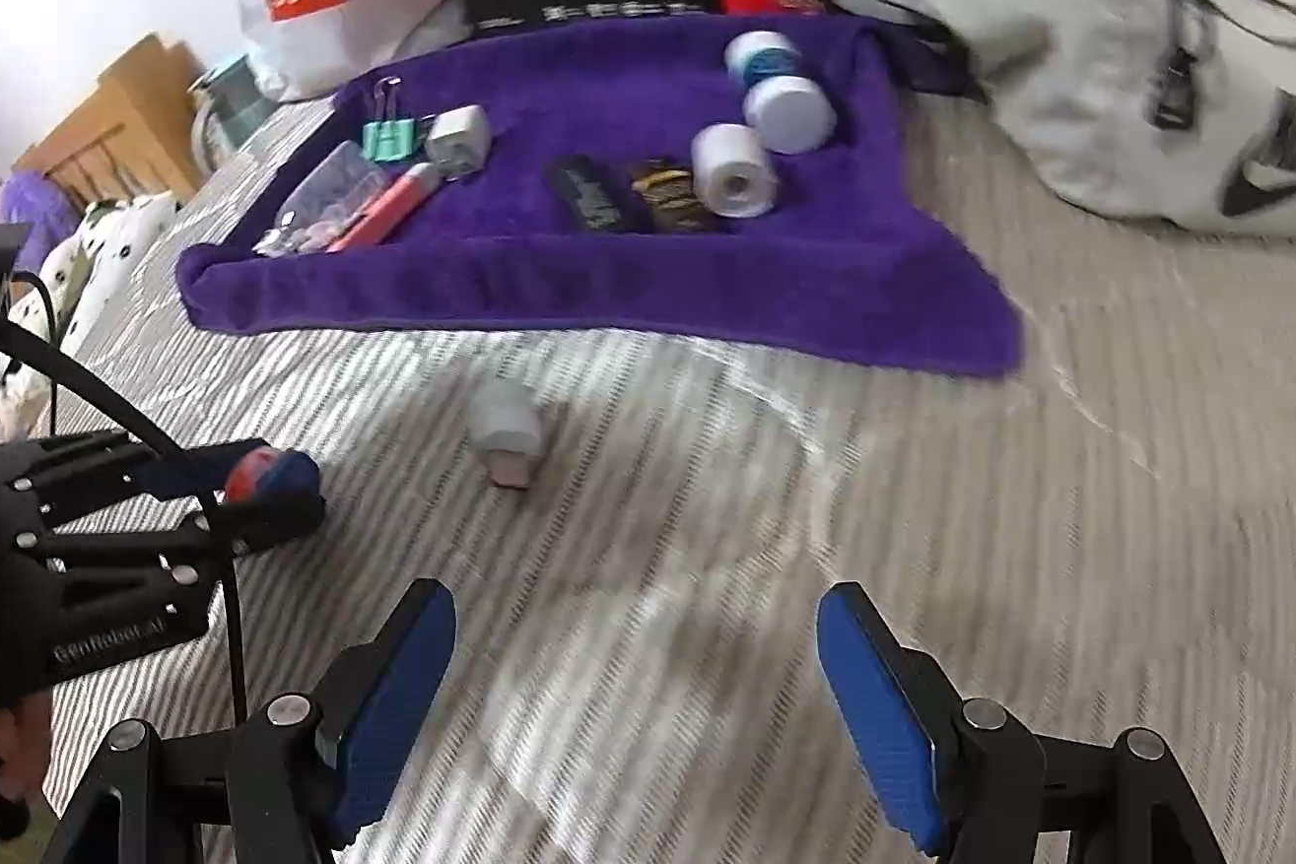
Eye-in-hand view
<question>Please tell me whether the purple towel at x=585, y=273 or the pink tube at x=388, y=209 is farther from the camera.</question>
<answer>pink tube</answer>
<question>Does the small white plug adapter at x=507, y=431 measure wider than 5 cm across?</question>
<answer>Nope.</answer>
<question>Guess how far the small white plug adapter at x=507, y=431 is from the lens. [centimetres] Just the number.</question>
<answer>18.4</answer>
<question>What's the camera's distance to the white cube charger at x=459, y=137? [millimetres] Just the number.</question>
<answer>275</answer>
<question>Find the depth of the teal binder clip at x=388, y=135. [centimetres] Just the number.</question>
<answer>31.4</answer>
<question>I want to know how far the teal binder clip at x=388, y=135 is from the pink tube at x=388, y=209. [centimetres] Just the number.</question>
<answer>8.4</answer>
